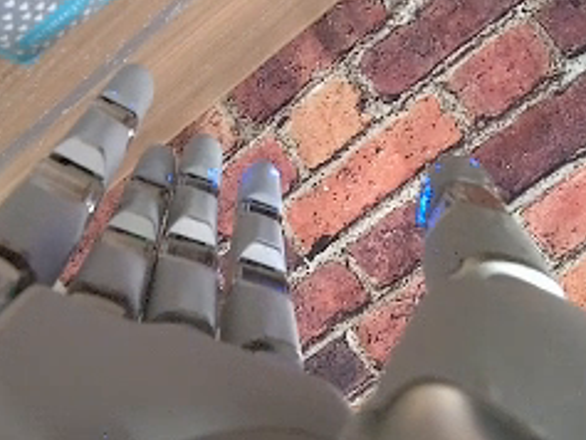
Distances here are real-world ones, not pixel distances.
Q1. How much distance lies between pixel [579, 129] and pixel [213, 82], point to point? A rough figure will do. Tell me briefly.
A1. Close to 0.35 m.

Q2. How much distance lies between pixel [540, 105] and pixel [428, 127], point to point? A rough figure will do. Tell me briefly.
A2. Close to 0.10 m.

Q3. How much distance lies between pixel [124, 33] and pixel [362, 280], point to point? A rough figure will do. Tell me briefly.
A3. Close to 0.38 m.

